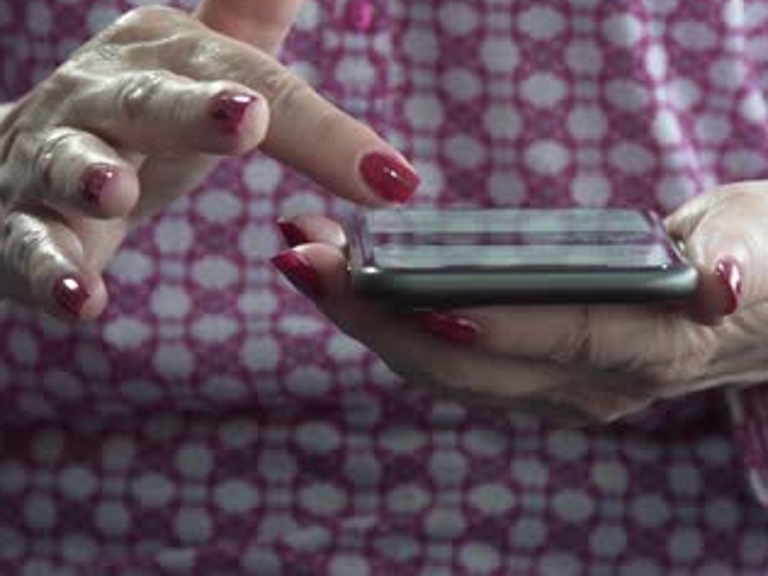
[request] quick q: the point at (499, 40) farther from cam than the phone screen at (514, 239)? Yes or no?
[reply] yes
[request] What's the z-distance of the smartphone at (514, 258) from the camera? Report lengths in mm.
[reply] 537 millimetres
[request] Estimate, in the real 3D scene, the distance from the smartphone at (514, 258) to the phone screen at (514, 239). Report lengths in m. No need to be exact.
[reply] 0.03 metres
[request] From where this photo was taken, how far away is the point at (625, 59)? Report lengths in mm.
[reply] 680 millimetres
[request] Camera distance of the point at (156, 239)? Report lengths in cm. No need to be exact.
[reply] 68 centimetres
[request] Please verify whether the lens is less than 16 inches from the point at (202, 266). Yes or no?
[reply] no
